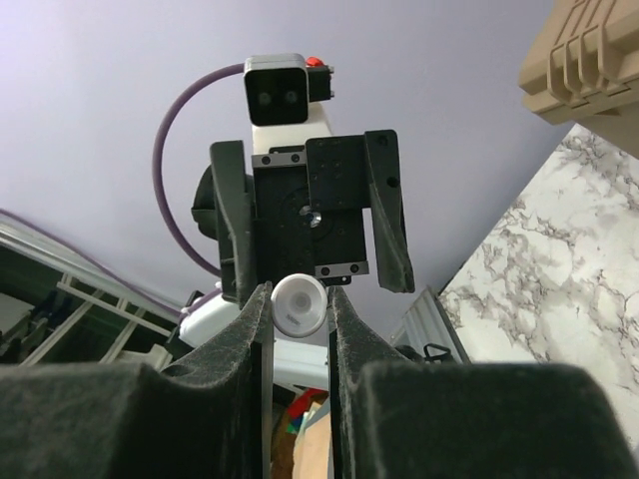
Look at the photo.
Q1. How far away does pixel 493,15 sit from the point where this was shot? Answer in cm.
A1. 61.5

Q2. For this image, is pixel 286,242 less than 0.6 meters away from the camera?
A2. Yep

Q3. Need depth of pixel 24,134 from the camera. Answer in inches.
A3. 27.3

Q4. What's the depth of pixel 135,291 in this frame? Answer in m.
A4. 0.792

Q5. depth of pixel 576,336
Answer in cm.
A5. 45.6

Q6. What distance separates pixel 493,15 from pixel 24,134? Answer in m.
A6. 0.828

